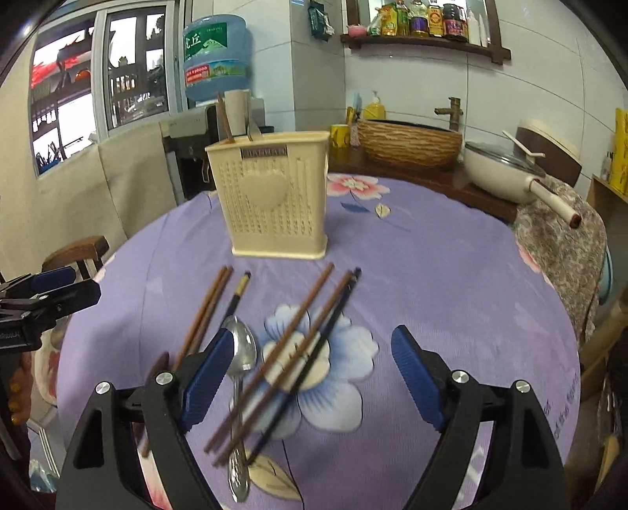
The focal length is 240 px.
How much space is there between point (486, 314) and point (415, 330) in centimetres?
9.1

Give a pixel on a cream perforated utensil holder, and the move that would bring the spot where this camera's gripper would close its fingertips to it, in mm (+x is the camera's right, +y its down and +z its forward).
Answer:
[274, 195], offset (-46, -116, 140)

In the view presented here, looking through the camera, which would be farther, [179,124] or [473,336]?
[179,124]

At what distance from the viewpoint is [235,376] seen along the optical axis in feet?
0.61

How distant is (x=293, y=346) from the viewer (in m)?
0.21

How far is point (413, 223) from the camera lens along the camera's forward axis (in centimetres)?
38.8

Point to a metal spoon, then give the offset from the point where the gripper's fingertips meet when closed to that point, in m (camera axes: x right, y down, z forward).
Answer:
[239,376], offset (-0.066, 0.061, 0.058)

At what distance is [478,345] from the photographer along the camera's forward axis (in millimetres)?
185

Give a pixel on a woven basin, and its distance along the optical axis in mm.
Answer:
[408,142], 607 mm

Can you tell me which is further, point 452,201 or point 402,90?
point 402,90

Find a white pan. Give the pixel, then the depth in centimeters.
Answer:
(506, 168), 43.4 centimeters

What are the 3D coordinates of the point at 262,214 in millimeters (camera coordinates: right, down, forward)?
(-63, -63, 288)

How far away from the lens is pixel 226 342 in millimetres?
101

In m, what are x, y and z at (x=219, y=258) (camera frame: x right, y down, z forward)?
(-0.135, -0.009, 0.329)

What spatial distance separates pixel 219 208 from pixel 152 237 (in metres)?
0.15

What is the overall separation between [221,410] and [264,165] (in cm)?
24.5

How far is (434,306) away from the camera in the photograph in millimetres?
236

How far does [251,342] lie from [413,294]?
0.18 meters

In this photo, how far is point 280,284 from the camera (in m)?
0.28

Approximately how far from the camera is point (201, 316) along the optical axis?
238mm
